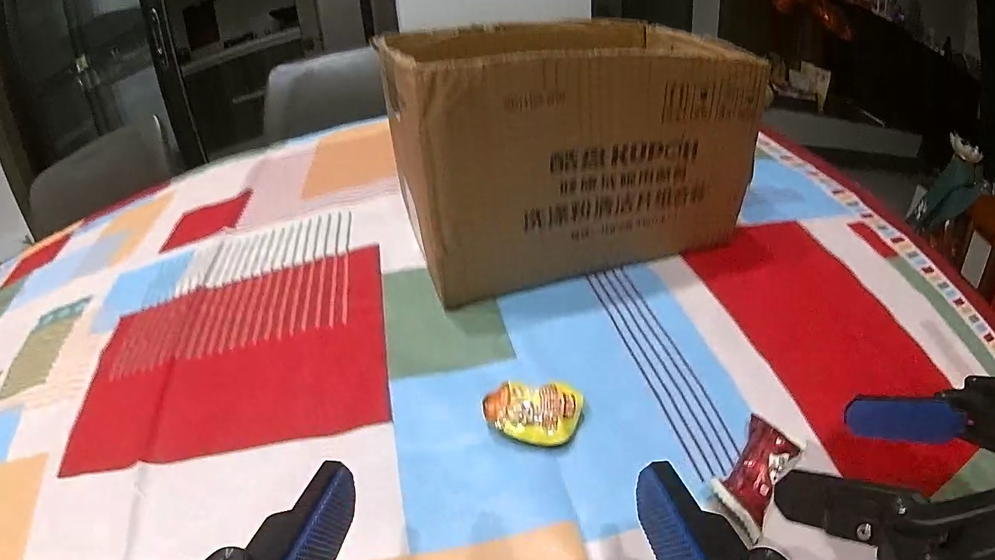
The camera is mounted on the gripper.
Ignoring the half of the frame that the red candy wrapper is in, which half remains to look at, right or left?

Left

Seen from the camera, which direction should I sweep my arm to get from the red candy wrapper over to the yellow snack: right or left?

Left

